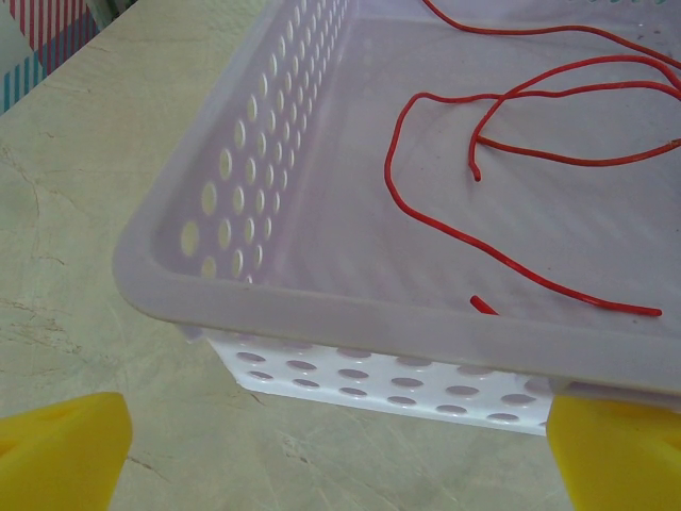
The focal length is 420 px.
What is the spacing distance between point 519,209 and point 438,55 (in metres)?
0.148

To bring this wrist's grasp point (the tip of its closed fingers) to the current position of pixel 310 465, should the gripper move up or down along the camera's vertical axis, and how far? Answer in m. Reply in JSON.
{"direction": "down", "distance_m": 0.034}

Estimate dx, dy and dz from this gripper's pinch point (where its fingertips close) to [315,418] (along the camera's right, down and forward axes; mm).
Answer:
(-7, 21, 53)

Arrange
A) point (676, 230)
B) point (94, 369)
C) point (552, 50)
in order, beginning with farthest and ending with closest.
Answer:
point (552, 50) > point (676, 230) > point (94, 369)

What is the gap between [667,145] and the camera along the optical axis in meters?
0.223

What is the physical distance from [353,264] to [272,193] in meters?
0.047

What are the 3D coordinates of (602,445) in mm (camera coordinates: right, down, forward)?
(49, 35, 76)

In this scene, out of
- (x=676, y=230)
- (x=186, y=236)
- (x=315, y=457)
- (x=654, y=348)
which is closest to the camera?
(x=654, y=348)

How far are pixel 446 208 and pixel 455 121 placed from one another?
0.233 ft

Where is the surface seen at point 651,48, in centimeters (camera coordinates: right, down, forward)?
(21.9, -14.4, 28.6)

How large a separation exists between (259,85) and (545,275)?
5.49 inches

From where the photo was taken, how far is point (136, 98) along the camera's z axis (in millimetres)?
276

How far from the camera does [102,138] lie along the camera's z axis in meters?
0.250

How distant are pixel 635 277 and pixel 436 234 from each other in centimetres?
8.4

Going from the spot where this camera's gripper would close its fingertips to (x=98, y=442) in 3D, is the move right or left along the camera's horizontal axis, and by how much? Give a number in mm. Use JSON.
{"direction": "left", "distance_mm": 48}

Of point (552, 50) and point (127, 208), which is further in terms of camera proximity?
point (552, 50)

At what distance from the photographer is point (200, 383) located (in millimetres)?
155

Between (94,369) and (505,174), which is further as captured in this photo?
(505,174)

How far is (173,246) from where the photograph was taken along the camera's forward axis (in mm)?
106

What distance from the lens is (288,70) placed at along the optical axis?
0.622 feet

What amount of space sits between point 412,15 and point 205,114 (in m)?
0.265

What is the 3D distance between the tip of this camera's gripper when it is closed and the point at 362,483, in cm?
5.6

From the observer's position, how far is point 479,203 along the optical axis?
0.203m

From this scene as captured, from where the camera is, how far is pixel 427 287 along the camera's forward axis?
17.5 cm

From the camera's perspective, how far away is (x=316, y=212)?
7.99 inches

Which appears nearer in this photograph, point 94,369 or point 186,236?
point 186,236

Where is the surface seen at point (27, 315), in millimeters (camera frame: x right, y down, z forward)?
(-131, 25, 176)
